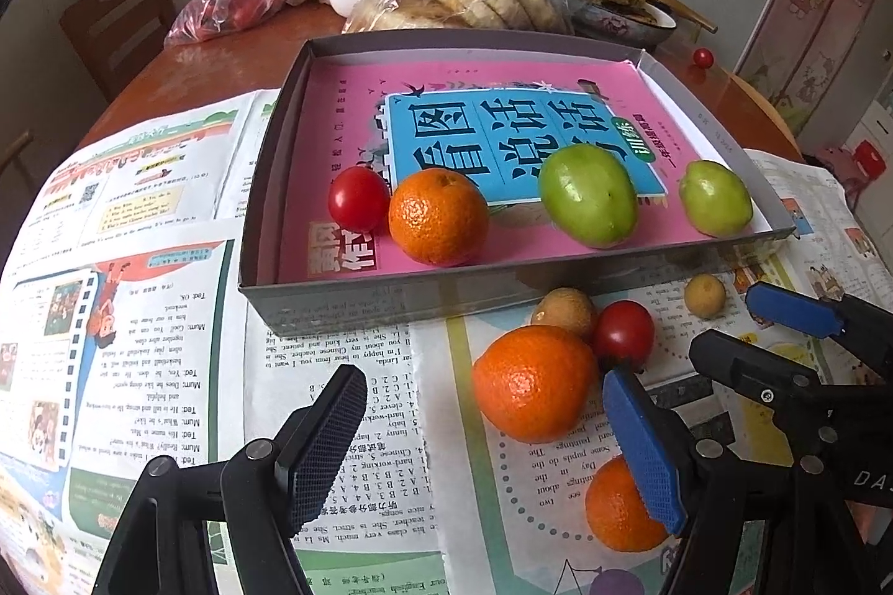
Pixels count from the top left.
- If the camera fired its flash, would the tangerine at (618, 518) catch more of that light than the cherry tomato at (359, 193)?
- yes
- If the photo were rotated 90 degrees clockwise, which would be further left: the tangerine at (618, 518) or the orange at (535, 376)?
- the tangerine
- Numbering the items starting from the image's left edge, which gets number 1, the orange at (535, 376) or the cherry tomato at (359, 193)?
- the cherry tomato
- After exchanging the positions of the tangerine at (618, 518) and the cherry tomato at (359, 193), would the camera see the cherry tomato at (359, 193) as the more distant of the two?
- no
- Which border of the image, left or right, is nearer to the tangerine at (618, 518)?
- right
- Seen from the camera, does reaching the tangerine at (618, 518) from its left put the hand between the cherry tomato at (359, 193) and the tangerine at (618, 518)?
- yes
